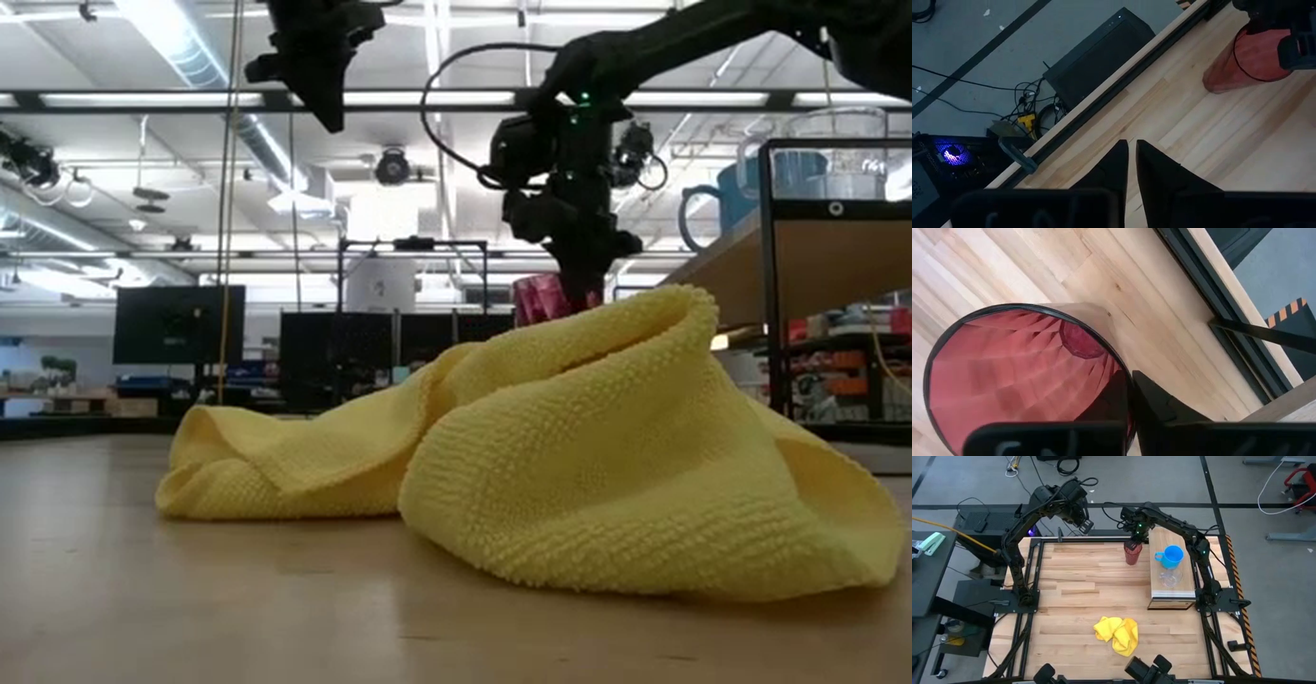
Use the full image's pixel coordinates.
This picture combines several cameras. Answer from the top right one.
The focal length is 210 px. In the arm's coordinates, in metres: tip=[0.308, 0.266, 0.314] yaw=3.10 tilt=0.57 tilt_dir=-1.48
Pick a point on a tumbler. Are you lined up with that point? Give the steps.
Tumbler: at (1246, 60)
Going straight down, the gripper lands at: (1134, 159)
Error right in the image: about 0.157 m
Error up in the image: about 0.131 m
Image right, in the arm's axes = (cos(yaw), sin(yaw)) = (cos(3.10), sin(3.10)) = (-0.999, 0.042)
Image up, in the arm's axes = (-sin(yaw), cos(yaw)) = (-0.042, -0.999)
Move = error right * image right + error up * image up = 0.157 * (-0.999, 0.042) + 0.131 * (-0.042, -0.999) = (-0.162, -0.124) m
Goal = tip + move = (0.308, 0.266) + (-0.162, -0.124) = (0.146, 0.142) m
Length of the move = sqrt((-0.162)^2 + (-0.124)^2) = 0.204 m
Lined up (within 0.02 m)? 0.204 >= 0.02, so no
